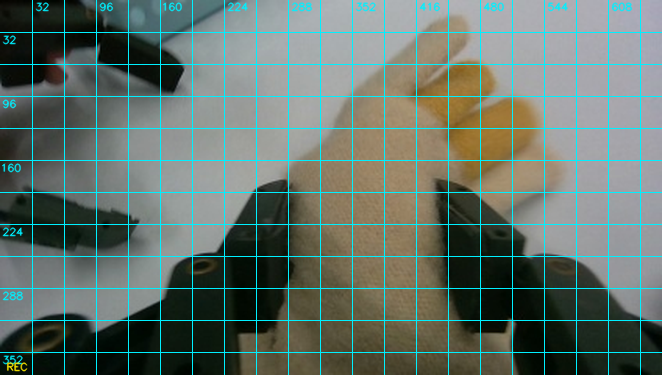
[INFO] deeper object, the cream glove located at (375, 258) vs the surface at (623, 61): the surface at (623, 61)
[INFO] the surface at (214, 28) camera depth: 22 centimeters
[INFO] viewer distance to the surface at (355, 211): 9 centimeters
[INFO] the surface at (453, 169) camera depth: 11 centimeters
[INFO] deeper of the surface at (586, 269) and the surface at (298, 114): the surface at (298, 114)
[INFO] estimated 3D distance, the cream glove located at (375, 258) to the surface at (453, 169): 5 centimeters
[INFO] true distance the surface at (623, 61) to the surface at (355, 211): 17 centimeters
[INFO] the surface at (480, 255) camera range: 7 centimeters
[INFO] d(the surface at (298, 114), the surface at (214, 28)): 10 centimeters
